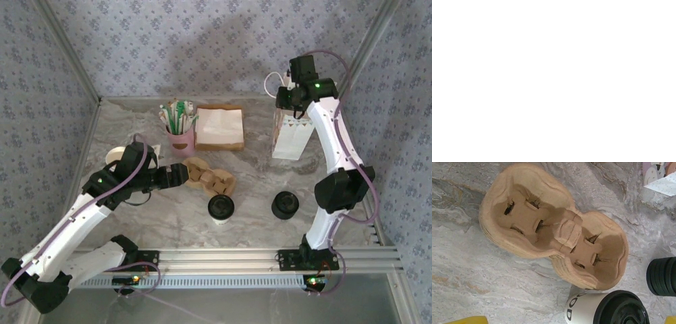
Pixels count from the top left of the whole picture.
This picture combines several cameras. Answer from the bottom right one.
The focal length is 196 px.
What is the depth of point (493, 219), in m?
0.209
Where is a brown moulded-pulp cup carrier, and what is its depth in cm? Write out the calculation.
Location: (551, 240)
Opposite edges: (490, 187), (621, 277)
Size in the image = √((621 − 490)² + (277 − 187)²) = 159 px
Actual size ≈ 21.2 cm
Depth = focal length × actual size / size in the image = 196 × 21.2 / 159 = 26.1 cm
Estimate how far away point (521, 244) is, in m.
0.223
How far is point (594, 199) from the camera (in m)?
0.391
